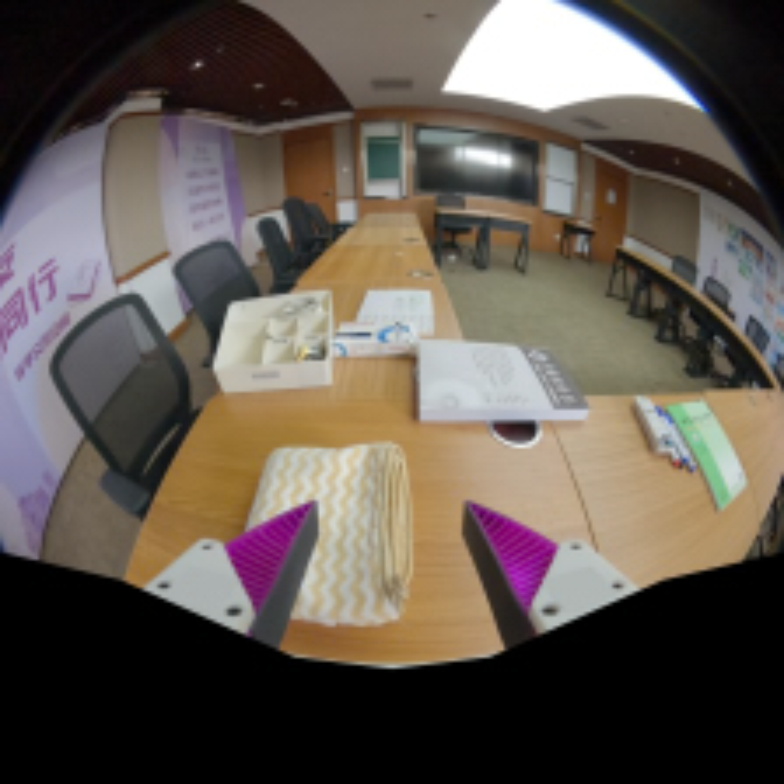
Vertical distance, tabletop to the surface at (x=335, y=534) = 64mm
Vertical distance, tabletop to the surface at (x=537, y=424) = 0mm
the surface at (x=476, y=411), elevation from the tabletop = 19mm
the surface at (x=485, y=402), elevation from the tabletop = 26mm
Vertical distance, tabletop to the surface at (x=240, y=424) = 0mm
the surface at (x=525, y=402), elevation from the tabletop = 25mm
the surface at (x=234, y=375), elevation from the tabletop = 36mm
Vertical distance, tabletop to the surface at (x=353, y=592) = 68mm
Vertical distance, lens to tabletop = 316mm
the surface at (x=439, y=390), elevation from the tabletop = 25mm
